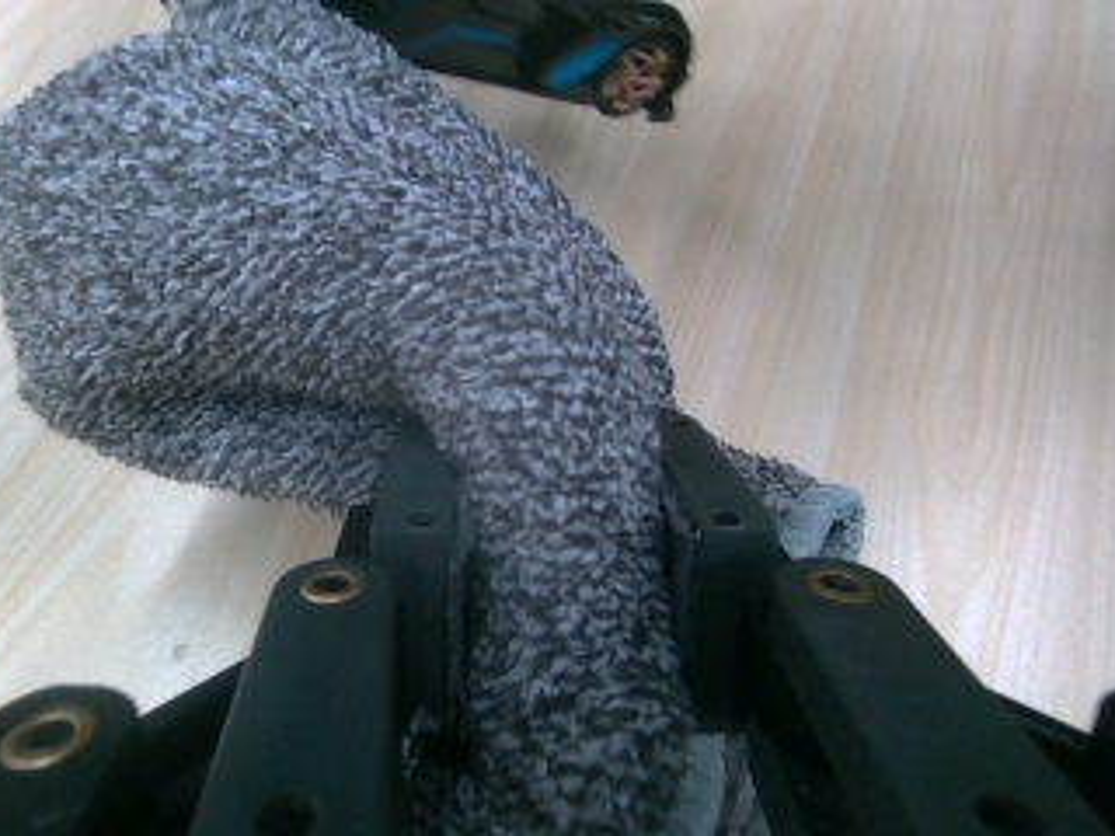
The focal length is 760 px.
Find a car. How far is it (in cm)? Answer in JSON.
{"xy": [597, 53], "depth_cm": 17.1}
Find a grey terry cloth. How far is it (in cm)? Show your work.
Location: (297, 269)
Endpoints: (80, 65), (688, 722)
Span in pixels = √((688 - 80)² + (722 - 65)²) = 895 px
Real span ≈ 9.3 cm
Distance = focal length × real span / span in pixels = 760 × 9.3 / 895 = 7.9 cm
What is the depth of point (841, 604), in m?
0.066
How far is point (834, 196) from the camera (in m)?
0.250
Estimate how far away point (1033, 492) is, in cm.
20.6
